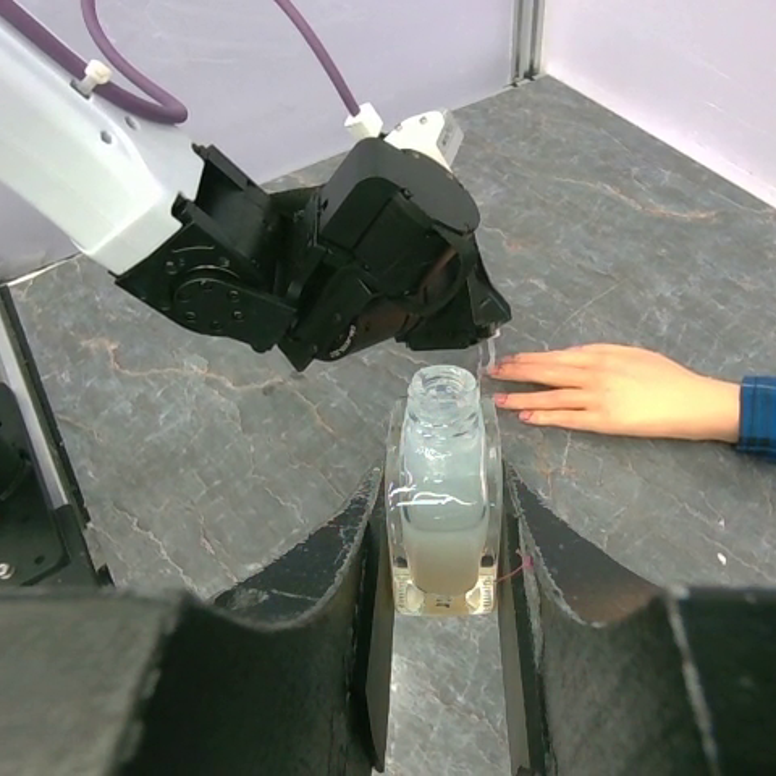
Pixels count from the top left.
- grip width for the bottle: 0.021 meters
- the bottle long side: 0.050 meters
- estimated depth of the bottle: 0.115 meters
